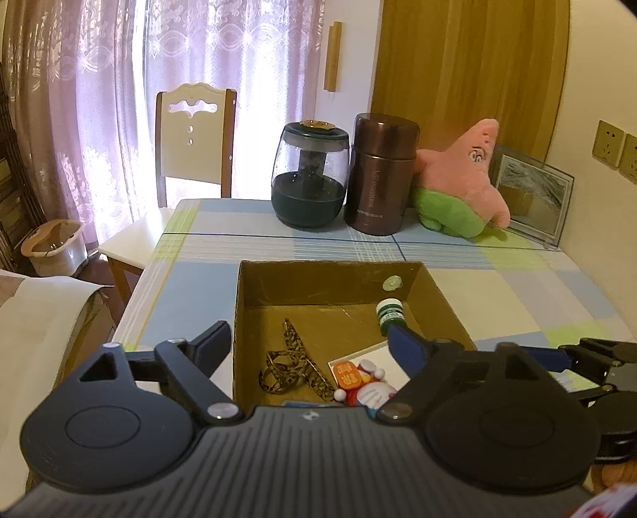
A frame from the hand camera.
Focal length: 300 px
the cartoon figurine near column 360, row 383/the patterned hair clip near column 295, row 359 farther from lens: patterned hair clip
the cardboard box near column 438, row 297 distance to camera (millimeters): 305
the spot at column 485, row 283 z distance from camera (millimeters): 413
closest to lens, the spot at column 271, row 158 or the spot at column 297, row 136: spot at column 297, row 136
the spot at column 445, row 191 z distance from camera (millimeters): 473
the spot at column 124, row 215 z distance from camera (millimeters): 1389
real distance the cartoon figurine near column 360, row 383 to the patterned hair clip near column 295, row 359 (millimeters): 76
